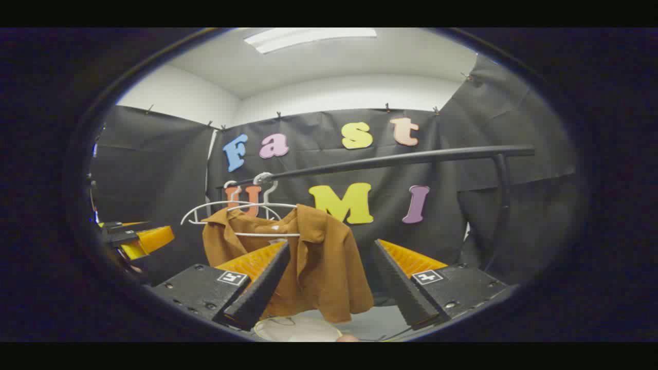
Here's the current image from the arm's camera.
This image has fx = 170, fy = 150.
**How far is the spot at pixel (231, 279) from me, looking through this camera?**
75mm

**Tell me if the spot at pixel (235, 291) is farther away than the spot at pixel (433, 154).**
No

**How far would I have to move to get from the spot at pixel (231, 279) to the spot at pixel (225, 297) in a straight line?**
18mm

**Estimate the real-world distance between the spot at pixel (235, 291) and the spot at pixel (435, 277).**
109mm

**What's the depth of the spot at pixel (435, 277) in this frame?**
71mm

